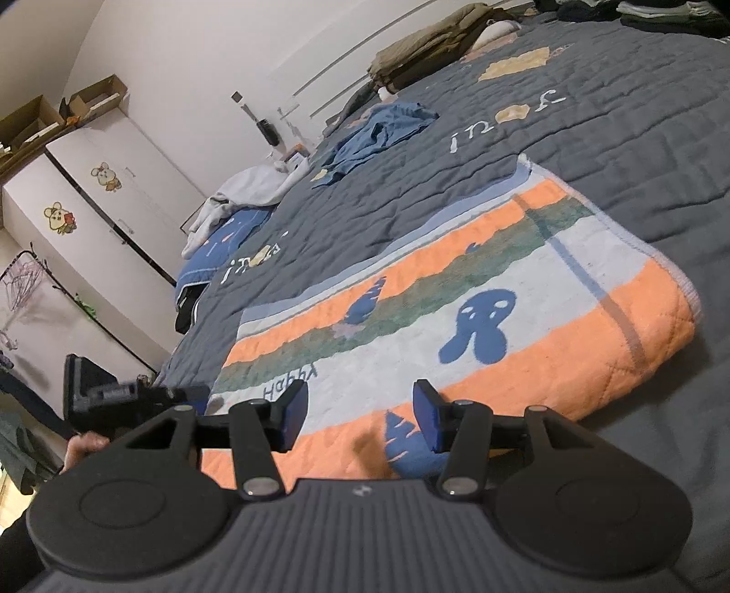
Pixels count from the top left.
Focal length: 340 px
[request] Give me the range from the camera to the point at column 650, row 234. In centimetres, please. Roughly is fine.
[reply] The point at column 650, row 234 sits about 15 cm away.
[request] i need the depth for the point at column 329, row 450
In centimetres, please. Roughly is fine.
[reply] That's 18 cm.
[request] Give me the depth of the point at column 98, row 289. In centimetres, please. Roughly is fine.
[reply] Its depth is about 148 cm.
